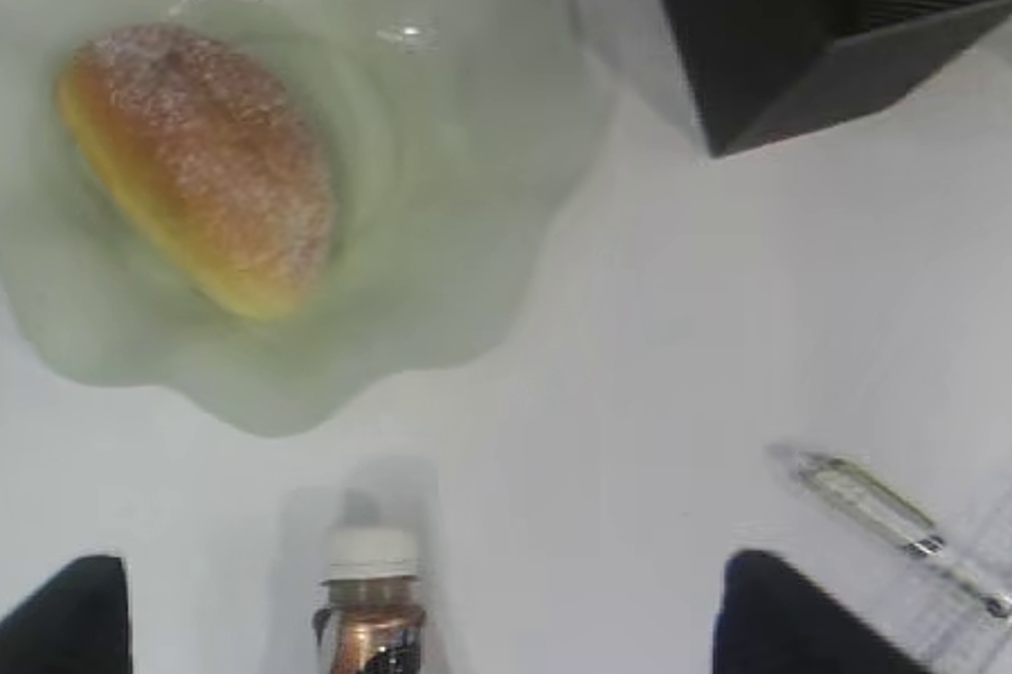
| the bread located at (194, 140) long side | 106 millimeters. |
| the bread located at (194, 140) grasp width | 67 millimeters. |
